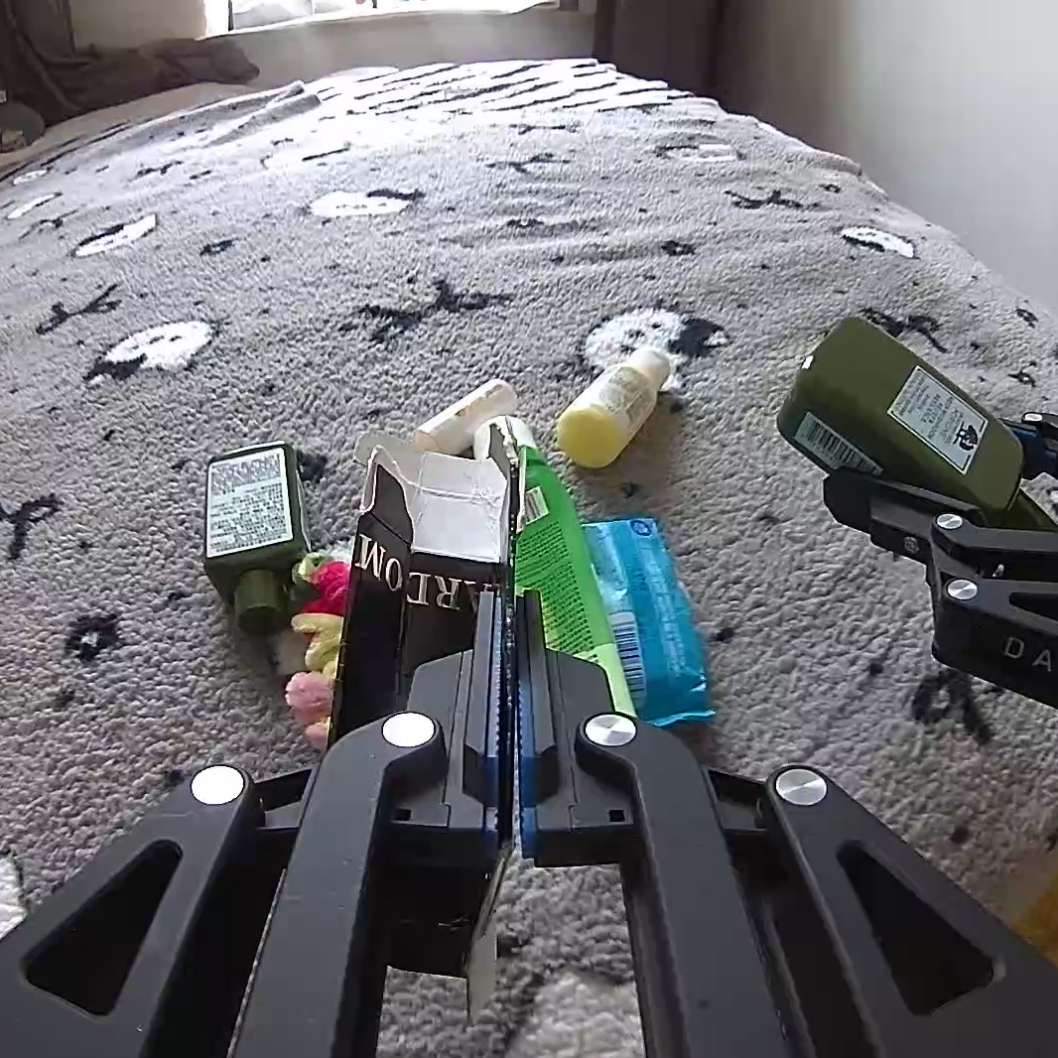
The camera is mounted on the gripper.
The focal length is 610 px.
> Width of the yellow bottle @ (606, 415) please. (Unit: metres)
That'd be about 0.029 m.
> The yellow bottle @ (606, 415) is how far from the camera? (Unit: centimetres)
It's 26.4 cm away.
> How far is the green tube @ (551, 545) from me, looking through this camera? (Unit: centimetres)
Maybe 22.2 cm.
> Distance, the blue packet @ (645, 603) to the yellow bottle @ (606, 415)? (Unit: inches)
Roughly 3.5 in in a straight line.
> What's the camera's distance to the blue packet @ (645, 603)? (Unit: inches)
It's about 8.1 in away.
